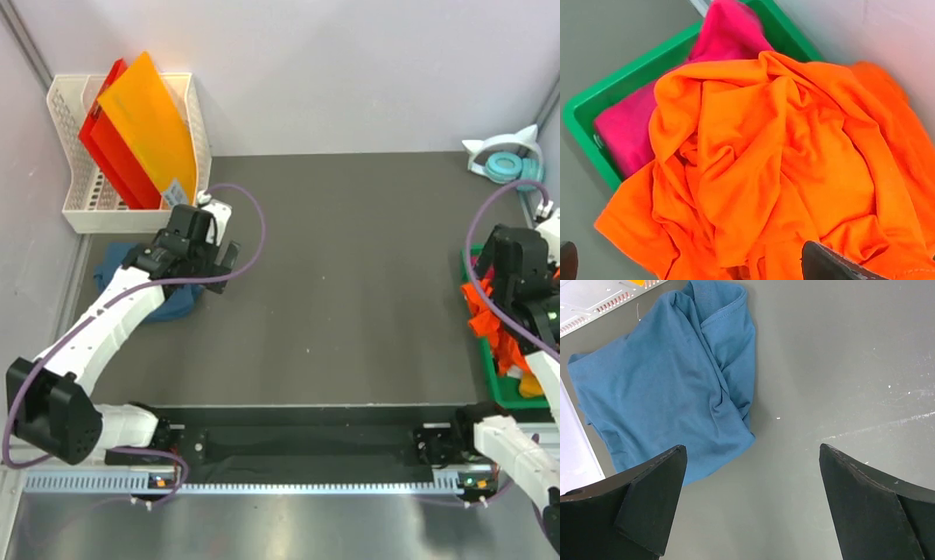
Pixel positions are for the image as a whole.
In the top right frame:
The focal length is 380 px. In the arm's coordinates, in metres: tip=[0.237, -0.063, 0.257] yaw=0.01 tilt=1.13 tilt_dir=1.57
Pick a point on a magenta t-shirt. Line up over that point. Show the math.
Magenta t-shirt: at (717, 35)
Spot straight below the gripper: (685, 273)
Offset right in the picture ≈ 0.030 m
Offset up in the picture ≈ 0.239 m
Picture right, in the arm's axes = (cos(yaw), sin(yaw)) = (cos(0.01), sin(0.01)) = (1.000, 0.010)
Picture up, in the arm's axes = (-sin(yaw), cos(yaw)) = (-0.010, 1.000)
Move = offset right × picture right + offset up × picture up = 0.030 × (1.000, 0.010) + 0.239 × (-0.010, 1.000) = (0.028, 0.239) m
Goal = tip + move = (0.237, -0.063) + (0.028, 0.239) = (0.265, 0.176) m
Length of the move = √(0.028² + 0.239²) = 0.241 m
Lined up to begin with (within 0.02 m)? 0.241 ≥ 0.02, so no
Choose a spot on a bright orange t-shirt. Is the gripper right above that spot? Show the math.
Bright orange t-shirt: at (775, 175)
Spot straight below the gripper: (685, 273)
Offset right in the picture ≈ 0.061 m
Offset up in the picture ≈ 0.061 m
Picture right, in the arm's axes = (cos(yaw), sin(yaw)) = (cos(0.01), sin(0.01)) = (1.000, 0.010)
Picture up, in the arm's axes = (-sin(yaw), cos(yaw)) = (-0.010, 1.000)
Move = offset right × picture right + offset up × picture up = 0.061 × (1.000, 0.010) + 0.061 × (-0.010, 1.000) = (0.060, 0.062) m
Goal = tip + move = (0.237, -0.063) + (0.060, 0.062) = (0.297, -0.001) m
Length of the move = √(0.060² + 0.062²) = 0.086 m
Lined up (within 0.02 m)? 0.086 ≥ 0.02, so no
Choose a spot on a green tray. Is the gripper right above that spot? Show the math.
Green tray: at (587, 118)
Spot straight below the gripper: (685, 273)
Offset right in the picture ≈ -0.097 m
Offset up in the picture ≈ 0.153 m
Picture right, in the arm's axes = (cos(yaw), sin(yaw)) = (cos(0.01), sin(0.01)) = (1.000, 0.010)
Picture up, in the arm's axes = (-sin(yaw), cos(yaw)) = (-0.010, 1.000)
Move = offset right × picture right + offset up × picture up = -0.097 × (1.000, 0.010) + 0.153 × (-0.010, 1.000) = (-0.099, 0.152) m
Goal = tip + move = (0.237, -0.063) + (-0.099, 0.152) = (0.138, 0.089) m
Length of the move = √((-0.099)² + 0.152²) = 0.181 m
Lined up (within 0.02 m)? 0.181 ≥ 0.02, so no
